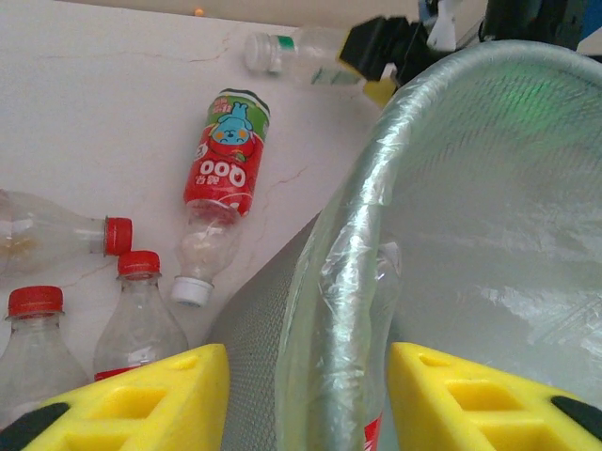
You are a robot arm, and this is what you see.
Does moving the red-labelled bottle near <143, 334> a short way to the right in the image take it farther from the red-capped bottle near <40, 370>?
yes

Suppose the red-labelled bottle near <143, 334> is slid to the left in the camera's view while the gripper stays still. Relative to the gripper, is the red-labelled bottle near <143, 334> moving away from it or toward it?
away from it

